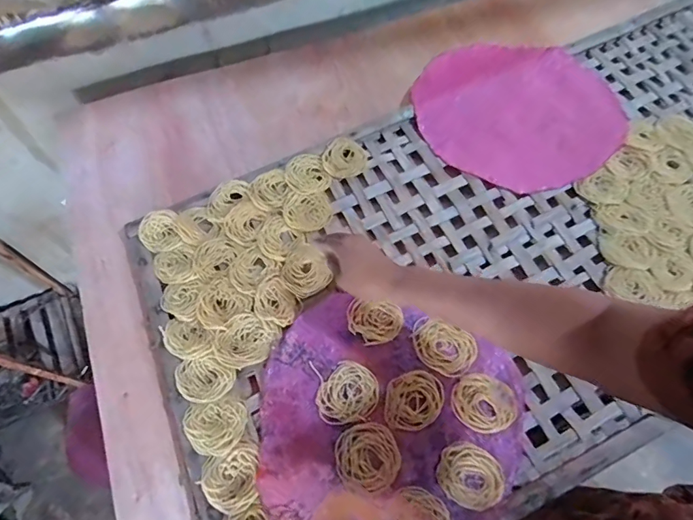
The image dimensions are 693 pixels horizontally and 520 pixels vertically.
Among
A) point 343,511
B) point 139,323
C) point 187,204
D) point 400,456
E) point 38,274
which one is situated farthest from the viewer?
point 38,274

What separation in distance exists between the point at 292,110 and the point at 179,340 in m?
0.461

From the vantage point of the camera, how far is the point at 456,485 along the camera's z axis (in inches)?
21.21

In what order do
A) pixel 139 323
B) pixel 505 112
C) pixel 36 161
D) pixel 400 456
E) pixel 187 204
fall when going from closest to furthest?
pixel 400 456 → pixel 139 323 → pixel 187 204 → pixel 505 112 → pixel 36 161

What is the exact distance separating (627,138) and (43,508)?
5.399 feet

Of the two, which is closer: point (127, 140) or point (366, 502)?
point (366, 502)

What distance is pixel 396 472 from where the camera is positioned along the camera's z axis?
0.547m

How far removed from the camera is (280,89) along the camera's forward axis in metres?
0.842

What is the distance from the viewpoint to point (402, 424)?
22.53 inches

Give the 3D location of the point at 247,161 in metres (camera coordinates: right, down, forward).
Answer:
(-0.172, -0.171, 0.770)

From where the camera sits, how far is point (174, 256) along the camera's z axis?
0.669 metres

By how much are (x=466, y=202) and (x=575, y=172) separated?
0.201 m

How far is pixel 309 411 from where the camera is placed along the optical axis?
577mm

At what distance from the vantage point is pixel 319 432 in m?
0.568

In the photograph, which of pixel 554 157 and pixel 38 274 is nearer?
pixel 554 157

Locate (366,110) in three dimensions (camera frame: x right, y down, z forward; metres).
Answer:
(0.036, -0.276, 0.823)

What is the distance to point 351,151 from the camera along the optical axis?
2.493ft

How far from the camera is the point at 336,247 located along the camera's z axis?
578 mm

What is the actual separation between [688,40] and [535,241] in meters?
0.575

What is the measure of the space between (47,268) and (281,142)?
0.941 m

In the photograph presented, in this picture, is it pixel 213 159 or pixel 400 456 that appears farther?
pixel 213 159

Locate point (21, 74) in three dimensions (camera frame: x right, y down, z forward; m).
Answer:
(-0.609, -0.348, 0.817)

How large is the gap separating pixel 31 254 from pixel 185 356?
92.7 cm
